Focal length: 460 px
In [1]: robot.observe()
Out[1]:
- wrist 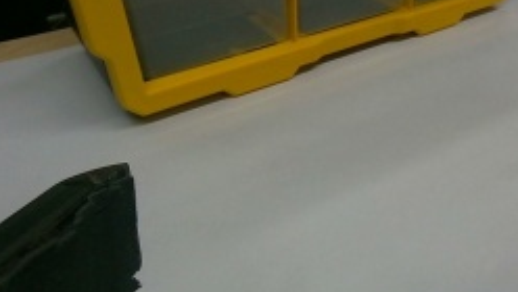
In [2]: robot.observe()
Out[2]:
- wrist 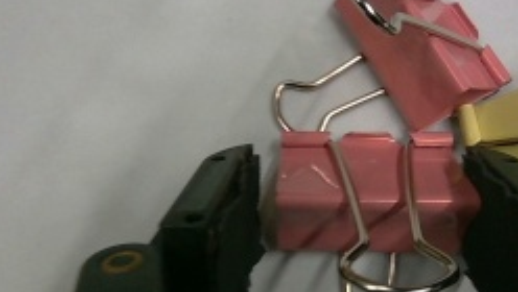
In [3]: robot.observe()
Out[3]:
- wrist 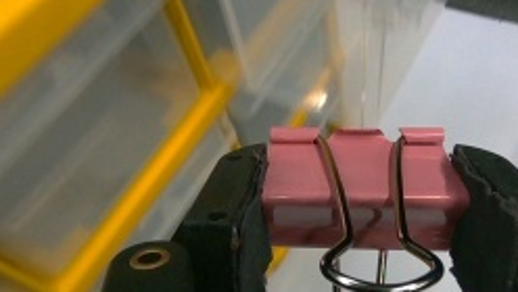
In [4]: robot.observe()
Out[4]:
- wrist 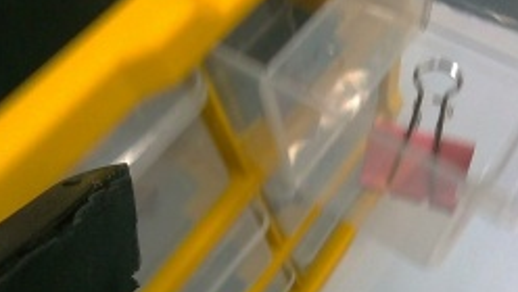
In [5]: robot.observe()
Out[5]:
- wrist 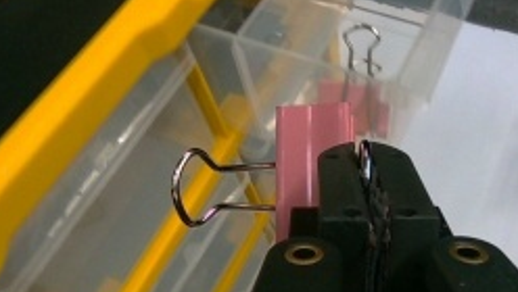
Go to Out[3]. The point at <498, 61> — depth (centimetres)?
48.9
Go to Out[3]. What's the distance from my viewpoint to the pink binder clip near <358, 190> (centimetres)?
9.3
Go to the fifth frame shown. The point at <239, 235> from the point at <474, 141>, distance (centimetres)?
29.2
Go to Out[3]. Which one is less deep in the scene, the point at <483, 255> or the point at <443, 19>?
point at <483, 255>
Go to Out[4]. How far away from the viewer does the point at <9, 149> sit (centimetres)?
10.5
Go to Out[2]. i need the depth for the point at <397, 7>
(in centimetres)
10.2
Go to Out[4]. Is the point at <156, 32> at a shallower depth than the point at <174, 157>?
Yes.
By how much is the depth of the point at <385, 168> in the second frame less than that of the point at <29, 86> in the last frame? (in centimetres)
7.4
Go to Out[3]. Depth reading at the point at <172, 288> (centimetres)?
6.5
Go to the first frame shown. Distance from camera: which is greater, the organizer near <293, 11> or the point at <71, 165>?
organizer near <293, 11>
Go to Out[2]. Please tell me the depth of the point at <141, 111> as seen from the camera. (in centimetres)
12.3
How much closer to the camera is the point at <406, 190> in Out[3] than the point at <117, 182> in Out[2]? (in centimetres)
2.8
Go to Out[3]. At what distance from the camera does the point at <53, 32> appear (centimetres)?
15.3
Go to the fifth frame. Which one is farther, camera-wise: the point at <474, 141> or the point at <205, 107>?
point at <474, 141>
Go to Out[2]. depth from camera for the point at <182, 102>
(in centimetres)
12.2
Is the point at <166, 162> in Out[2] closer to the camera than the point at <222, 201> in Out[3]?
No.
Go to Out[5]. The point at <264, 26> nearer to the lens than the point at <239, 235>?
Yes.
